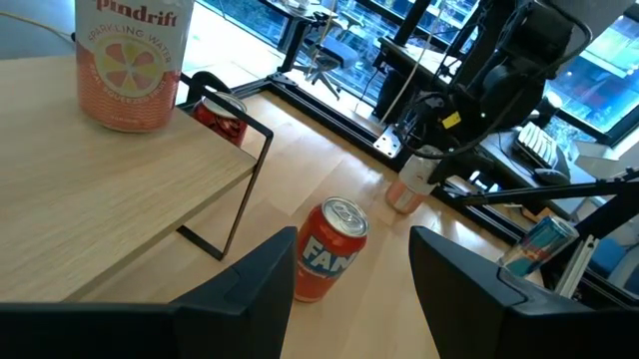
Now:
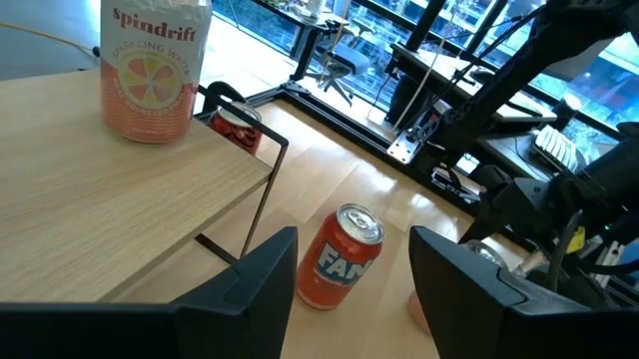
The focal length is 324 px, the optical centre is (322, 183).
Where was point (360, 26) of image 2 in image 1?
[349, 19]
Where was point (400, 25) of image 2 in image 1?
[389, 19]
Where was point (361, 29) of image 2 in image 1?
[350, 22]
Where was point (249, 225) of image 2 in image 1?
[233, 218]
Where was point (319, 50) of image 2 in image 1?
[307, 42]
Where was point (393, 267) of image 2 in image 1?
[378, 260]
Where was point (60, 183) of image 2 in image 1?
[32, 173]
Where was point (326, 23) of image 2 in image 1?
[315, 15]
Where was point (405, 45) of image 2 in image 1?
[393, 39]
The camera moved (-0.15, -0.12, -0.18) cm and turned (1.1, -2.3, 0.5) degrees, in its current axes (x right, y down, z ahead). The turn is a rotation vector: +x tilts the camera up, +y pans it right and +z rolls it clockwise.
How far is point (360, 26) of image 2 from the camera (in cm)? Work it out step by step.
Match in image 1: (349, 19)
Lens distortion: small
With the camera's turn undone = (349, 19) rotated by (-1.1, 2.3, -0.5) degrees = (360, 26)
Disparity in x = 360 − 360 = 0 px, too small to triangulate
Depth ≈ 331.0 cm
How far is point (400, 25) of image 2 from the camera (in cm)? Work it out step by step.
Match in image 1: (389, 19)
Lens distortion: small
With the camera's turn undone = (389, 19) rotated by (-1.1, 2.3, -0.5) degrees = (401, 25)
Disparity in x = 401 − 400 = 1 px, too small to triangulate
Depth ≈ 318.5 cm
